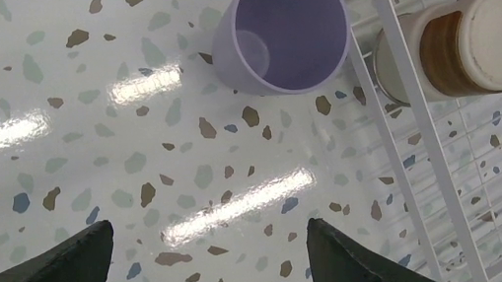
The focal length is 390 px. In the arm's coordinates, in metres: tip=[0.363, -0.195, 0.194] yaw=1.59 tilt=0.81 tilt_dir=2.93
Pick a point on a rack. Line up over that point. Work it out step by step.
Rack: at (469, 187)
Where the gripper would land: (167, 178)
Gap right in the picture ≈ 0.323 m
Gap up in the picture ≈ -0.016 m
Picture right, in the arm's axes = (cos(yaw), sin(yaw)) = (cos(1.59), sin(1.59)) = (-0.019, 1.000)
Picture up, in the arm's axes = (-sin(yaw), cos(yaw)) = (-1.000, -0.019)
Move = gap right · picture right + gap up · picture up = 0.323 · (-0.019, 1.000) + (-0.016) · (-1.000, -0.019) = (0.010, 0.323) m
New position = tip + move = (0.363, -0.195) + (0.010, 0.323) = (0.373, 0.128) m
Distance to move = √(0.010² + 0.323²) = 0.323 m
Lined up already (within 0.02 m)? 0.323 ≥ 0.02, so no
